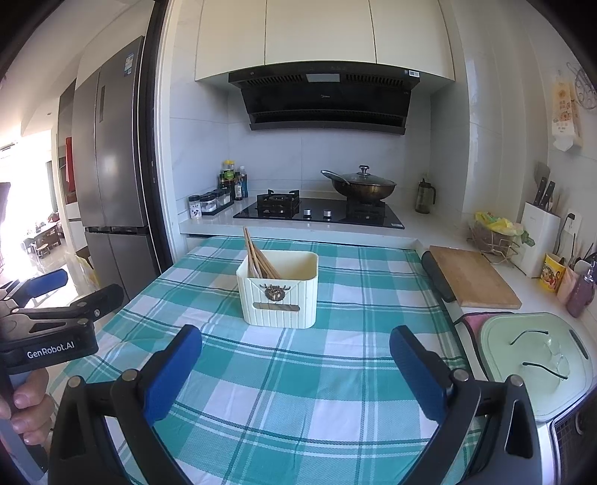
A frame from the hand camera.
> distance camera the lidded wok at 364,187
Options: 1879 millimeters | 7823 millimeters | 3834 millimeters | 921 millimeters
921 millimeters
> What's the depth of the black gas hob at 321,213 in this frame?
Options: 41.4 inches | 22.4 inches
41.4 inches
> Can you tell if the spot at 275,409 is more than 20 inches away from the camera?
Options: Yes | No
No
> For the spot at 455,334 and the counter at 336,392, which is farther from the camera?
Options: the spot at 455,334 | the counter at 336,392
the spot at 455,334
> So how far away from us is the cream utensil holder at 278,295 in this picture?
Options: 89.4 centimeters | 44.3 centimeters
44.3 centimeters
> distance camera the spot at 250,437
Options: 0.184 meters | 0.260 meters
0.260 meters
